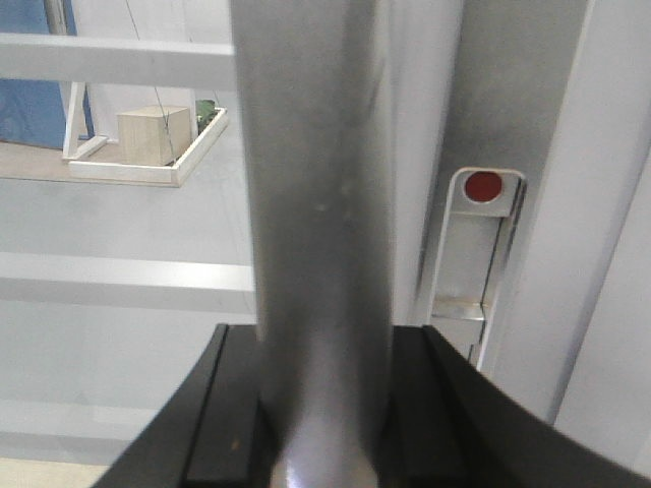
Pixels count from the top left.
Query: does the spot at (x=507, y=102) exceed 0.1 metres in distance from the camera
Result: Yep
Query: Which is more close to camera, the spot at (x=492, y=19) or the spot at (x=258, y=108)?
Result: spot at (x=258, y=108)
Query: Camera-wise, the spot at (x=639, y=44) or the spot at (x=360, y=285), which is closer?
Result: spot at (x=360, y=285)
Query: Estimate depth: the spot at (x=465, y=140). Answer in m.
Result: 0.183
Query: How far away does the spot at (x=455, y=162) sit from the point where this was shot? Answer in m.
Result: 0.186
